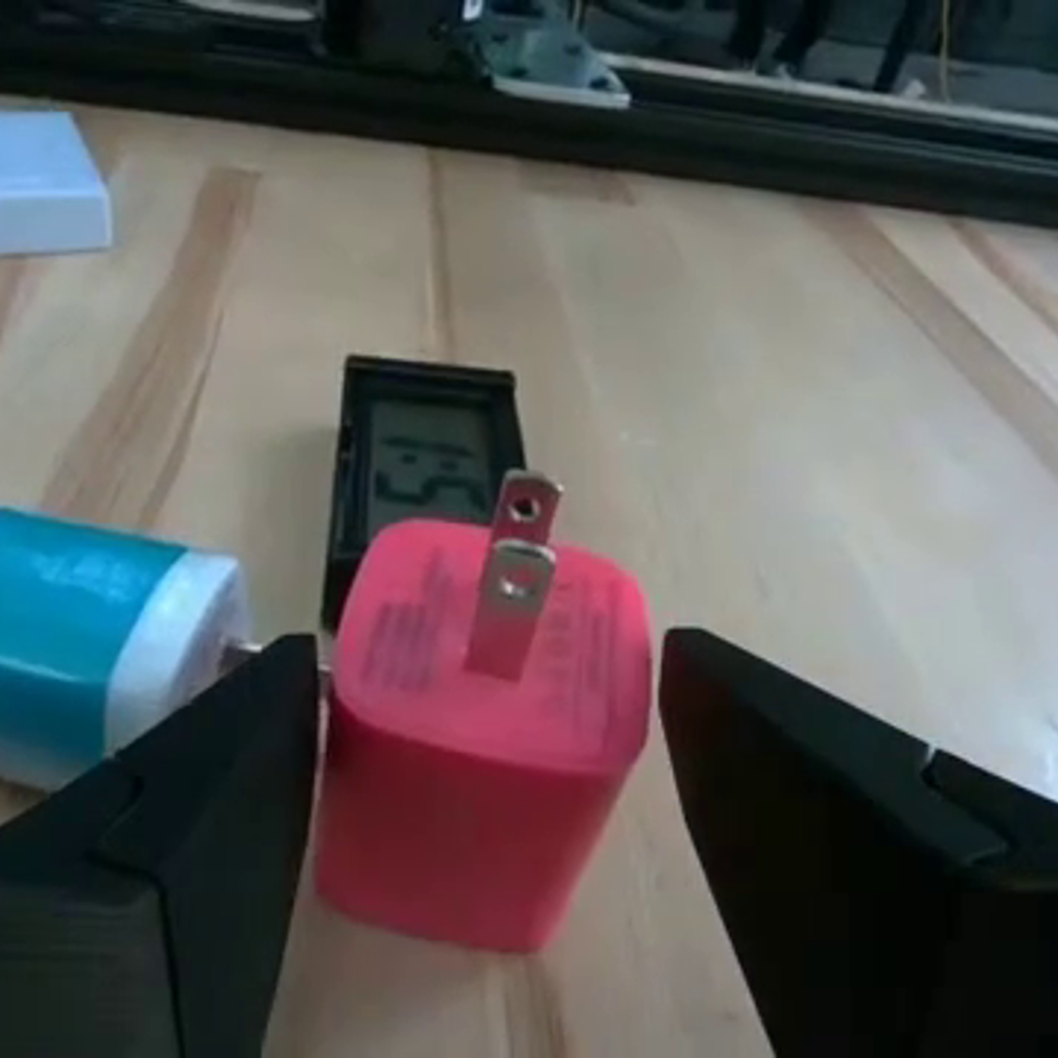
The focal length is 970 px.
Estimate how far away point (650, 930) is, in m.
0.12
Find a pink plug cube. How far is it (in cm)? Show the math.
Position in the image: (480, 730)
Edge pixels: (330, 692), (646, 726)
Size in the image = sqrt((646 - 330)^2 + (726 - 692)^2) = 318 px
Actual size ≈ 3.2 cm
Distance from the camera = focal length * actual size / size in the image = 970 * 3.2 / 318 = 9.8 cm
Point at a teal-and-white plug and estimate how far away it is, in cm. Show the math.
Position in the image: (60, 648)
Edge pixels: (32, 784), (93, 524)
Size in the image = sqrt((93 - 32)^2 + (784 - 524)^2) = 267 px
Actual size ≈ 3.2 cm
Distance from the camera = focal length * actual size / size in the image = 970 * 3.2 / 267 = 11.6 cm
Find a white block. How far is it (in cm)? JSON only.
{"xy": [30, 180], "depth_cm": 23.7}
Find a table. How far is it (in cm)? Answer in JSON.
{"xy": [868, 442], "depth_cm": 22.3}
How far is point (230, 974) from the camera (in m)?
0.07
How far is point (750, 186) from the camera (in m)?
0.36
